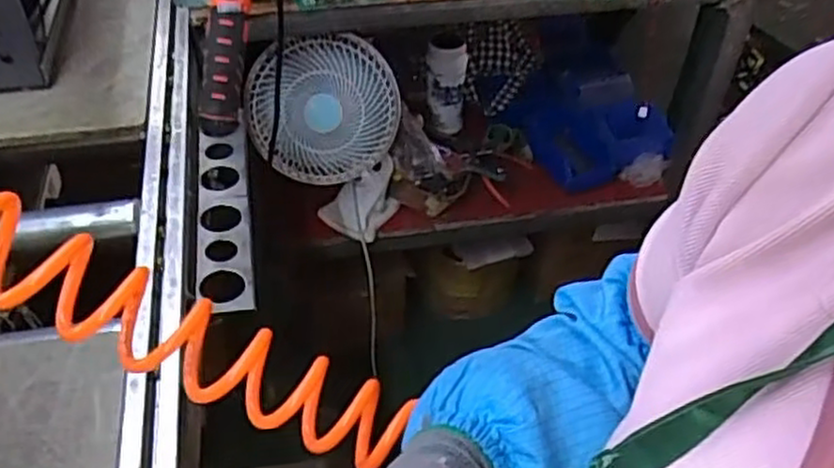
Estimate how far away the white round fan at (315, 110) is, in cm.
105.4
